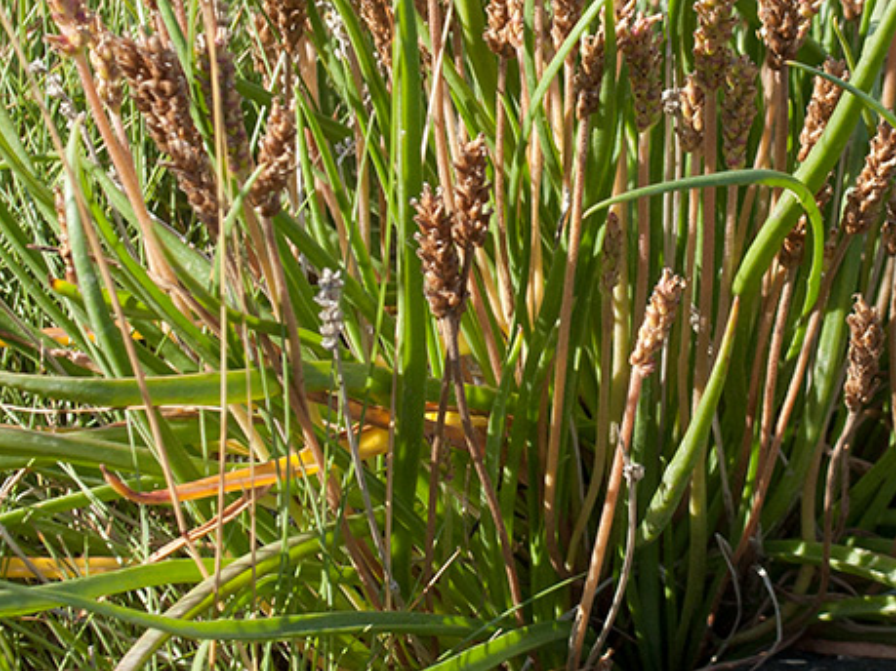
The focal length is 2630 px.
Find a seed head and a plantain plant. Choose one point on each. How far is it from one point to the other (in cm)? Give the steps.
Seed head: pixel (164, 116), depth ~ 47.0 cm
Plantain plant: pixel (576, 274), depth ~ 55.8 cm
Difference across the image ~ 7.7 cm
Depth difference = 55.8 - 47.0 = 8.8 cm
Total distance = sqrt(difference across the image**2 + depth difference**2) = sqrt(7.7**2 + 8.8**2) = 11.7 cm
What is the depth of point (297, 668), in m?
0.55
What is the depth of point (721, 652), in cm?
59.6
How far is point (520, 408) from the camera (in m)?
0.56
